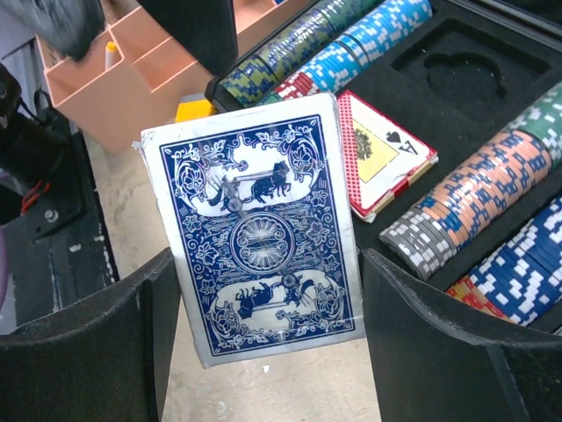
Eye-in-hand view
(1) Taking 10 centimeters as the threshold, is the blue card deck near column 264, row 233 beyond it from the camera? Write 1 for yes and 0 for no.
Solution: 1
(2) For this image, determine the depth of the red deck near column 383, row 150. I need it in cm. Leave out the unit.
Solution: 26.5
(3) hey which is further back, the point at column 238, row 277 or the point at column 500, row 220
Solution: point at column 500, row 220
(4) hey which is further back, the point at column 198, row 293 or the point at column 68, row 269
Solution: point at column 68, row 269
